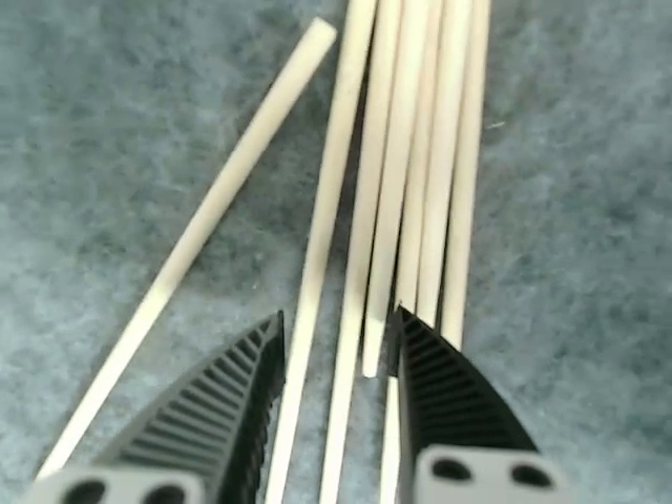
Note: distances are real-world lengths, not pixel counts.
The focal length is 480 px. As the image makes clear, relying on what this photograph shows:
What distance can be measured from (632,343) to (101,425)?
0.16 meters

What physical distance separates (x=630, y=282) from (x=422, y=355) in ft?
0.22

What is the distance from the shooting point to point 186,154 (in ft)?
0.37

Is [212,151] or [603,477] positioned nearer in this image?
[212,151]

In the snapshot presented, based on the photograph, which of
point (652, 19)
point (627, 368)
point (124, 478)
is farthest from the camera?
point (627, 368)

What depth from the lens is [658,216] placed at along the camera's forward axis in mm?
119

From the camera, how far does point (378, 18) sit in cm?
10.2

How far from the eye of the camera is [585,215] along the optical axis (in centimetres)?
11.8

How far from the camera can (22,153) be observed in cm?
11.5

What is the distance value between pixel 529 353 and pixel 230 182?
96mm

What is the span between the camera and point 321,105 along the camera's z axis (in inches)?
4.36

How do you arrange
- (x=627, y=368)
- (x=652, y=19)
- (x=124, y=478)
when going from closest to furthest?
(x=124, y=478) → (x=652, y=19) → (x=627, y=368)

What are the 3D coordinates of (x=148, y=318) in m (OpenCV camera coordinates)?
(-0.048, 0.019, 0.130)

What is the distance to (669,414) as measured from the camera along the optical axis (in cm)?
15.1

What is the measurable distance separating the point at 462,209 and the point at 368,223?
23 millimetres

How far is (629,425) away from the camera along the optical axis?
0.15 meters

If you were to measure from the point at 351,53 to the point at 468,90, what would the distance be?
0.03 m

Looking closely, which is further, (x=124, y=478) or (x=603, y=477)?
(x=603, y=477)

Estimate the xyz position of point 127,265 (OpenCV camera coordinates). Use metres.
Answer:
(-0.051, 0.005, 0.124)

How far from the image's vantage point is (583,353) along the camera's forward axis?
0.14 metres

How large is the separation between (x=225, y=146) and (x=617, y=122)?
9.0 cm

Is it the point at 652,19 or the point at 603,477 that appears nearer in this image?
the point at 652,19

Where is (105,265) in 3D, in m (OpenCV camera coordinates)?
(-0.057, 0.005, 0.125)
